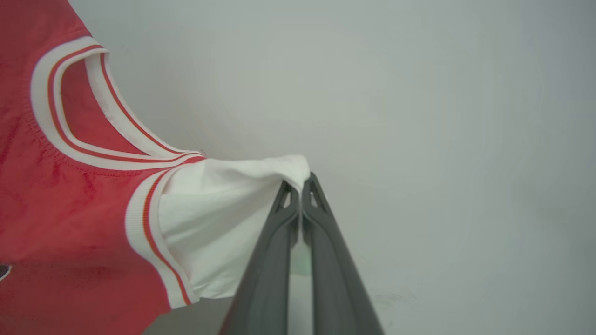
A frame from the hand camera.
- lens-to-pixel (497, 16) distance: 285 millimetres
